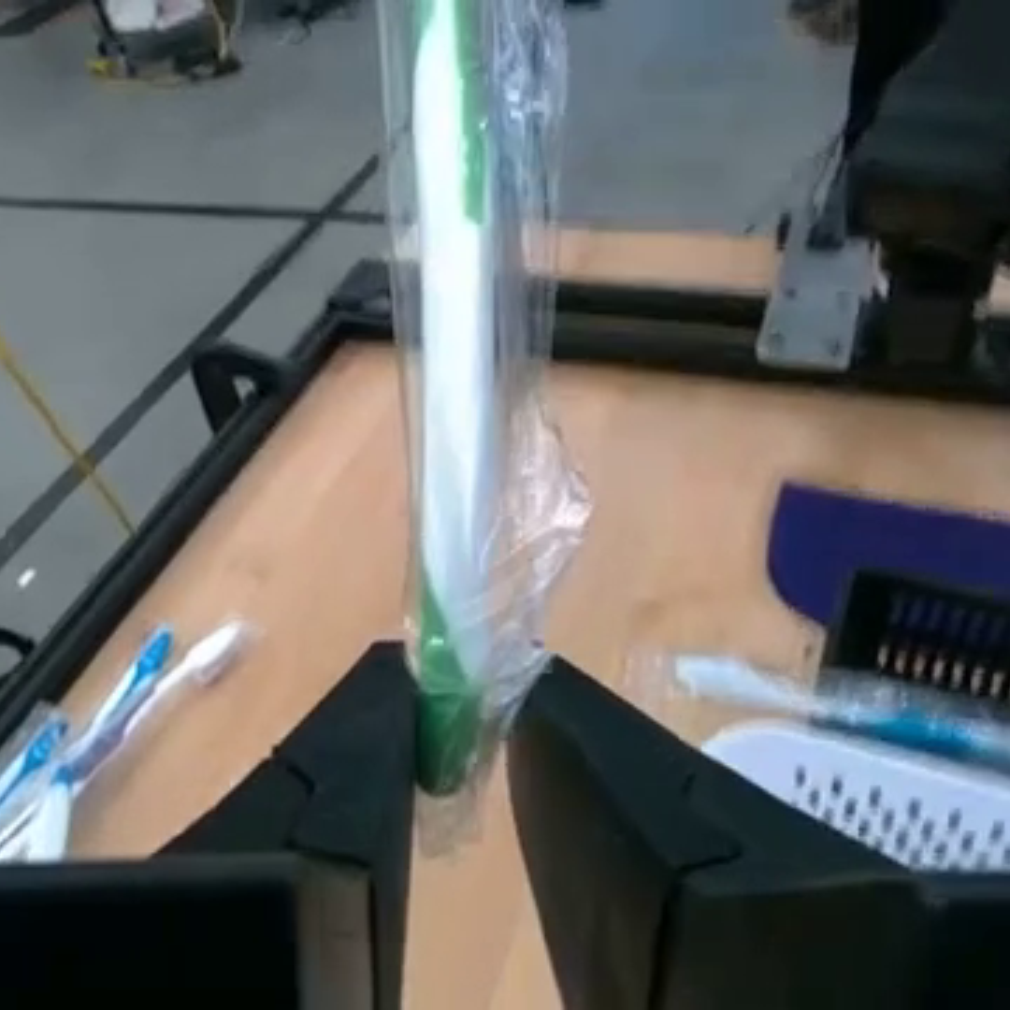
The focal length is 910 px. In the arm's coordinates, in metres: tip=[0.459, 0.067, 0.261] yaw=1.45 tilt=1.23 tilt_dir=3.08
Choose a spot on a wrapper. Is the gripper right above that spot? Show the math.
Wrapper: at (472, 298)
Spot straight below the gripper: (455, 671)
Gap right in the image ≈ 0.006 m
Gap up in the image ≈ 0.016 m
Image right, in the arm's axes = (cos(yaw), sin(yaw)) = (cos(1.45), sin(1.45)) = (0.121, 0.993)
Image up, in the arm's axes = (-sin(yaw), cos(yaw)) = (-0.993, 0.121)
Move = gap right × image right + gap up × image up = 0.006 × (0.121, 0.993) + 0.016 × (-0.993, 0.121) = (-0.015, 0.008) m
Target = tip + move = (0.459, 0.067) + (-0.015, 0.008) = (0.444, 0.075) m
Length of the move = √((-0.015)² + 0.008²) = 0.017 m
Lined up (within 0.02 m)? 0.017 < 0.02, so yes
